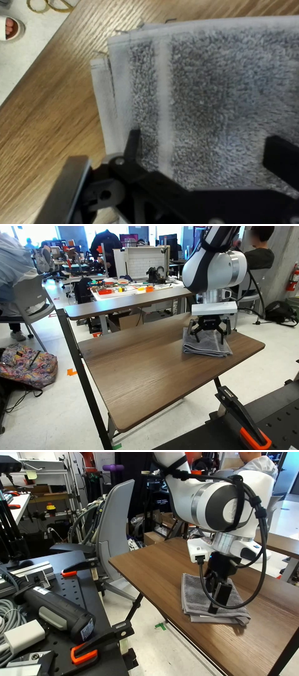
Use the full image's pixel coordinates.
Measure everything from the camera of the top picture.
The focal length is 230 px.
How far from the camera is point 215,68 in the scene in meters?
0.138

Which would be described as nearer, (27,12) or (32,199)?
(32,199)

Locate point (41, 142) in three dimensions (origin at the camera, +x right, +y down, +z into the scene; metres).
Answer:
(-0.088, 0.025, 0.194)

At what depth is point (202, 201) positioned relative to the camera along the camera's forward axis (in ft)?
0.258

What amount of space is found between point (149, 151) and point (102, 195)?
53 mm

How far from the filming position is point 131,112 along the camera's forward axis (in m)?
0.156

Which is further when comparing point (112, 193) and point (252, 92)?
point (252, 92)

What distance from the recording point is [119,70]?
0.151 metres

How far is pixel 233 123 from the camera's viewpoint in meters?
0.145

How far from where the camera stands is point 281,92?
0.137 m

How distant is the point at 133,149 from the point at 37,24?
37.71 inches

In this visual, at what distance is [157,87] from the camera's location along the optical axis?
0.481 feet

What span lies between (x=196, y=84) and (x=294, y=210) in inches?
3.52

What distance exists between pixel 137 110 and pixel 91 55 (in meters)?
0.054

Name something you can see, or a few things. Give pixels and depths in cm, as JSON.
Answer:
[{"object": "cloth", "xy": [234, 81], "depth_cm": 13.9}]

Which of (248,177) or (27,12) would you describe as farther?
(27,12)

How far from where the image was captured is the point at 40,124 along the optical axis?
0.624 feet

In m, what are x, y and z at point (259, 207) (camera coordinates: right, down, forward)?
(0.041, 0.036, 0.083)
